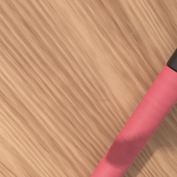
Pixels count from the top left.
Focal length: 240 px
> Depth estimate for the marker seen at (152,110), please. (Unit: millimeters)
The marker seen at (152,110) lies at roughly 126 mm from the camera.
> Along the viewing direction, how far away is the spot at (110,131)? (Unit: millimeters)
Relative to the camera, the spot at (110,131) sits at a depth of 149 mm.
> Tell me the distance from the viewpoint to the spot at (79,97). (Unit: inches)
The spot at (79,97) is at a depth of 5.6 in.
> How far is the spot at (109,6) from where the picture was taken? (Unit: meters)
Along the camera's viewing axis, the spot at (109,6) is 0.126 m out.
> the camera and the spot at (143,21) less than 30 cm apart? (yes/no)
Yes
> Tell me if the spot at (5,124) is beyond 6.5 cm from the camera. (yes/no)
Yes
